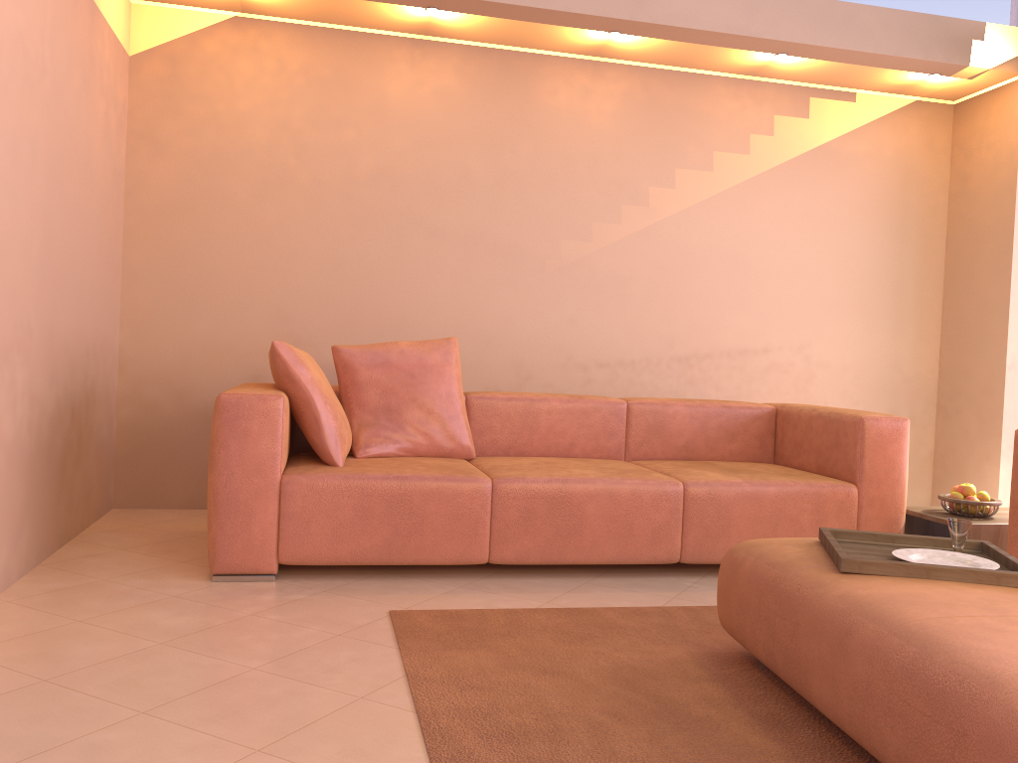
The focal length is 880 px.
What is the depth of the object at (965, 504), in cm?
361.9
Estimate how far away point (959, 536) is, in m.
2.31
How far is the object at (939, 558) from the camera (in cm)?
218.0
